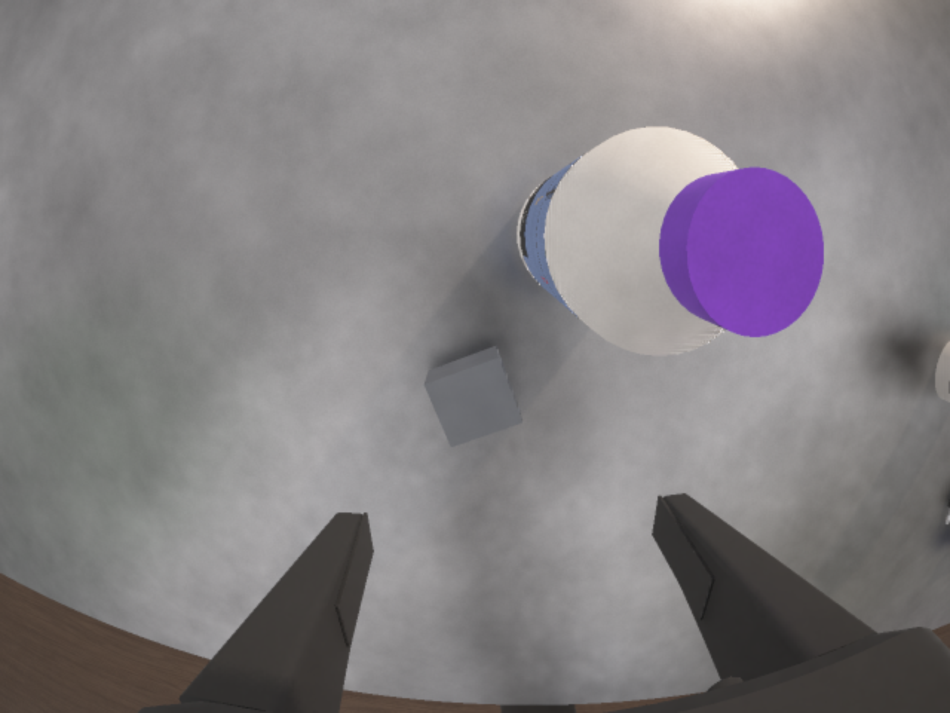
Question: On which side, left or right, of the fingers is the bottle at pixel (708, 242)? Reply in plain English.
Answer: With respect to the fingers, the bottle at pixel (708, 242) is located on the right.

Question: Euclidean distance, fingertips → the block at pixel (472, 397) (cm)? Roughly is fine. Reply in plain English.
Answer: The straight-line distance between the gripper tips and the block at pixel (472, 397) is 11 centimeters.

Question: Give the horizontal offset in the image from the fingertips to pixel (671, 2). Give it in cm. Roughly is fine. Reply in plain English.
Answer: Seen from the wrist camera, pixel (671, 2) is offset from the fingertips by 9 centimeters right.

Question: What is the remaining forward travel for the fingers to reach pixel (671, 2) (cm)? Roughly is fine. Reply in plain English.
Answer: Along the tool axis, pixel (671, 2) sits beyond the tool tip by 13 centimeters.

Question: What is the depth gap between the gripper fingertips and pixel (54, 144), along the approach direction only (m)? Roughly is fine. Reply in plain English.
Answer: In the pointing direction, the distance still to close between the jaws and pixel (54, 144) is 0.14 meters.

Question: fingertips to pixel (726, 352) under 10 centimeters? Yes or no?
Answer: no

